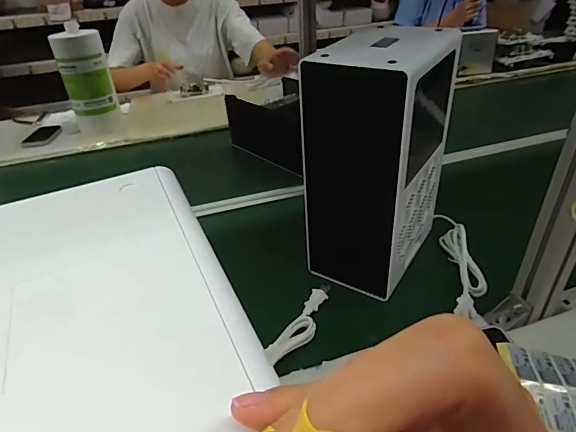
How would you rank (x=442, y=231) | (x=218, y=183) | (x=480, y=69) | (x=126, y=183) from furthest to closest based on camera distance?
(x=480, y=69), (x=218, y=183), (x=442, y=231), (x=126, y=183)

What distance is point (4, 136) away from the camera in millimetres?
1341

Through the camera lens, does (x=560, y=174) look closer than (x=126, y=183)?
No

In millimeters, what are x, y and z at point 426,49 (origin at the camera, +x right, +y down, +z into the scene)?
(169, -204, 512)

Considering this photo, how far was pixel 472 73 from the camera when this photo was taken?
1.433m

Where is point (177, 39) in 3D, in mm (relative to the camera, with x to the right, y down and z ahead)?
(-392, -630, 1495)

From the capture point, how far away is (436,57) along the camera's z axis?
1.648 feet

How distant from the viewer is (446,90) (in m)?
0.594

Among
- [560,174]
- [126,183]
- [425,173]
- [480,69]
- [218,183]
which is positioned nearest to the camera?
[126,183]

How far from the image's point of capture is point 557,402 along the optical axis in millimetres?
459

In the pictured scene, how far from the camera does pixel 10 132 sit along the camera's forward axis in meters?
1.352

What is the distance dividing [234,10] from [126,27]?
0.391 meters

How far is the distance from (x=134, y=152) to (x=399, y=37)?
2.854 ft

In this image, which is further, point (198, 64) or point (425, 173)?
point (198, 64)

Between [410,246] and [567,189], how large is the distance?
0.796ft

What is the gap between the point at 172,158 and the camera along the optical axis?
1211 mm

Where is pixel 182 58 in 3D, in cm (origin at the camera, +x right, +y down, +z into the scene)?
(-38.6, -57.2, 152.7)

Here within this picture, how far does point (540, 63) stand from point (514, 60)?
0.095 m

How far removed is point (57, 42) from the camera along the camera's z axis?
1094 millimetres

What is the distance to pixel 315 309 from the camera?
0.616m

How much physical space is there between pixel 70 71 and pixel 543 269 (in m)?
1.164

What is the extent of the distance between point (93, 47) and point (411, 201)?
0.973m

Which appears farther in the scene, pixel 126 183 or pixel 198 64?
pixel 198 64
